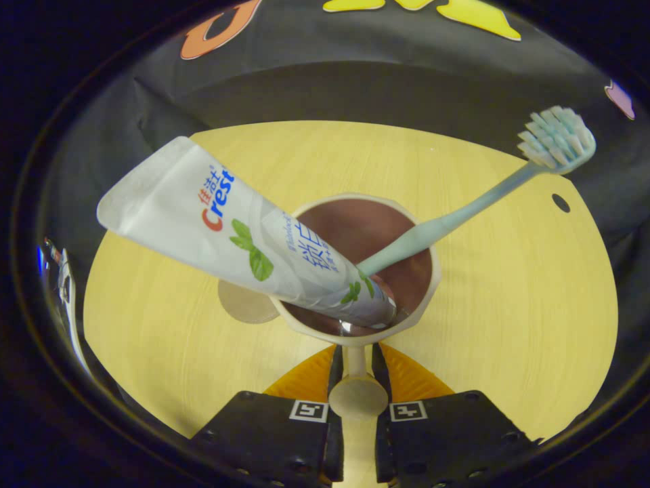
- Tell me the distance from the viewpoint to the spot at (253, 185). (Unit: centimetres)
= 33
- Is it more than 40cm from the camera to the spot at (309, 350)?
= No
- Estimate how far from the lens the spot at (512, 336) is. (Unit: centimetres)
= 16
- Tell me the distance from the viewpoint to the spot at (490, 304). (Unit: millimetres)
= 183
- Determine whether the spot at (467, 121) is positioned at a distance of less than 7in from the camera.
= No
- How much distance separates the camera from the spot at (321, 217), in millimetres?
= 118
